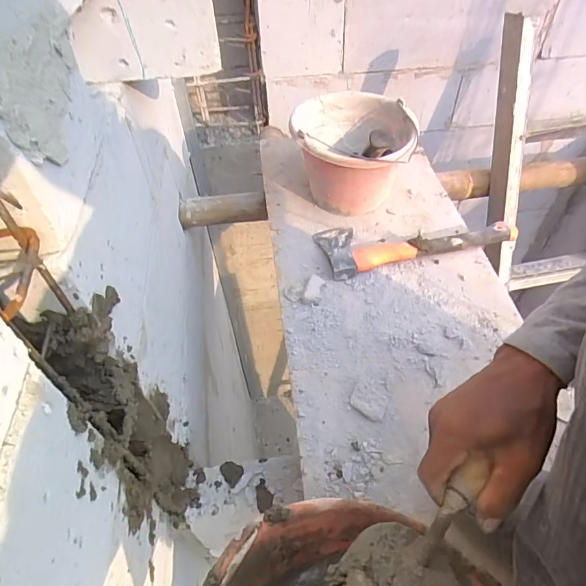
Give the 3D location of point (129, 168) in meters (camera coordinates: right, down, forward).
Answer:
(-0.257, -0.197, 0.670)

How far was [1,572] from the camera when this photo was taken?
260 mm

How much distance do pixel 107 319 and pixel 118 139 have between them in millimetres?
310

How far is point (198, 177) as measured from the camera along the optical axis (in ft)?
4.64

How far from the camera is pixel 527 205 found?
1.64 meters

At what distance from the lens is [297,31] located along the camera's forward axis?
1166 millimetres

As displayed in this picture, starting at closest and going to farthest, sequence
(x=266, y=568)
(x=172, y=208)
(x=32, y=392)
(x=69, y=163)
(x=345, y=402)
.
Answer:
(x=32, y=392) < (x=266, y=568) < (x=69, y=163) < (x=345, y=402) < (x=172, y=208)

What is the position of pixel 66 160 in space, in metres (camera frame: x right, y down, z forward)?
(-0.218, -0.128, 0.412)

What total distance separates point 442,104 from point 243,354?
1.54m

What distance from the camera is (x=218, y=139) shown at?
4.701ft

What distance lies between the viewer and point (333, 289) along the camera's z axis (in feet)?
2.35

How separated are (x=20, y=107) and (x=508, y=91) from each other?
0.92 meters

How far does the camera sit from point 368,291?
70.9 centimetres

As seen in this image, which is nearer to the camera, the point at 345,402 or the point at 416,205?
the point at 345,402

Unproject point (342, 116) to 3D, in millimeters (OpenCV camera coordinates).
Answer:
(104, -369, 867)

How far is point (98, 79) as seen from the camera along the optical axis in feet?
2.25

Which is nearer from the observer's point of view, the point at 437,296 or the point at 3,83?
the point at 3,83

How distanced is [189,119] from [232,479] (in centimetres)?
114.2

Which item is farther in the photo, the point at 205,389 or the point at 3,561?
the point at 205,389

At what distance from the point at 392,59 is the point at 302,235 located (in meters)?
0.73

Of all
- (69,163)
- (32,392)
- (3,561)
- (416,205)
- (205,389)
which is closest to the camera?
(3,561)

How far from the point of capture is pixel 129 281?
0.58 metres

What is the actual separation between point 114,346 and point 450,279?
1.737 ft
